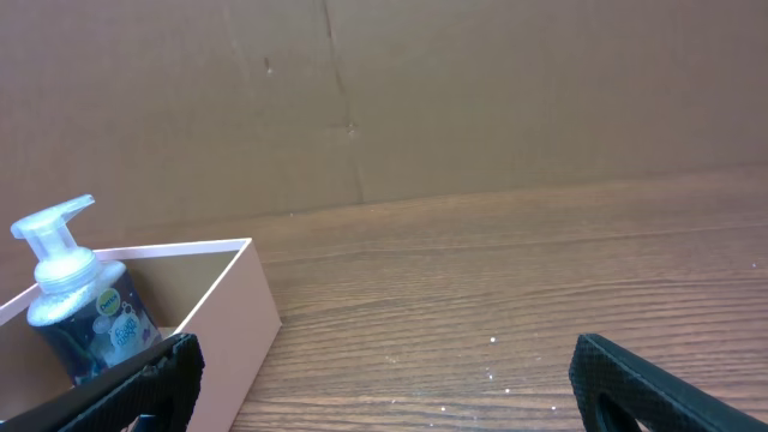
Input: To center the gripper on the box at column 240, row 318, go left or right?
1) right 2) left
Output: 2) left
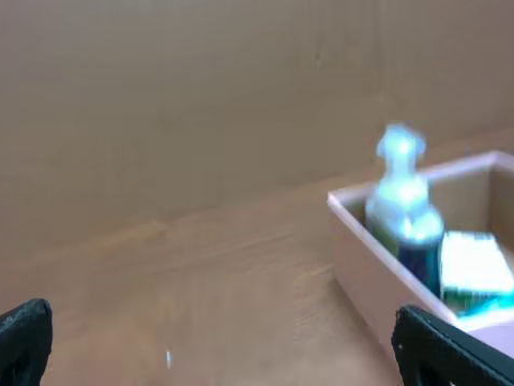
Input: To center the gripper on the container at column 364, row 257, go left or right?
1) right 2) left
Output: 1) right
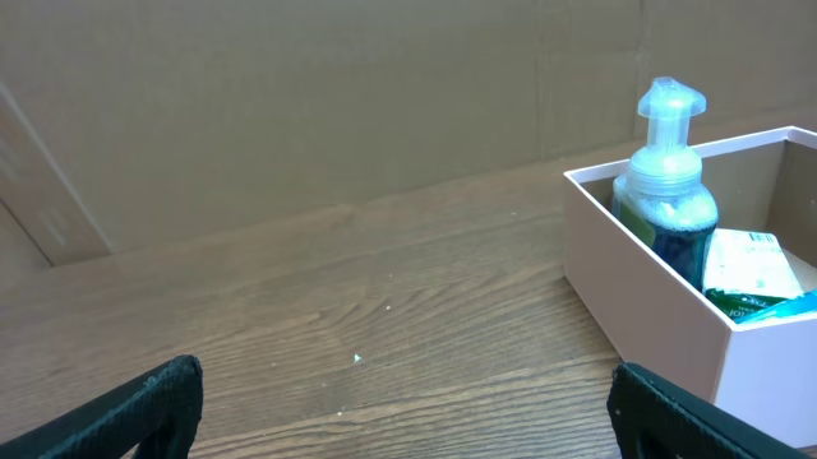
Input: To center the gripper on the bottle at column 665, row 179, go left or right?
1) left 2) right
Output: 2) right
